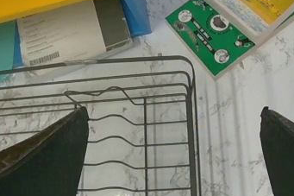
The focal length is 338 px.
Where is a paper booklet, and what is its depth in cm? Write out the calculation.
Location: (66, 32)
Endpoints: (21, 48), (125, 21)
Size in pixels = sqrt((125 - 21)^2 + (48 - 21)^2) = 107 px
True size ≈ 18.2 cm
Depth = focal length * true size / size in pixels = 338 * 18.2 / 107 = 57.5 cm
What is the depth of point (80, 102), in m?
0.538
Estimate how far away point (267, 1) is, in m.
0.496
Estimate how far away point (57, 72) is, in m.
0.547
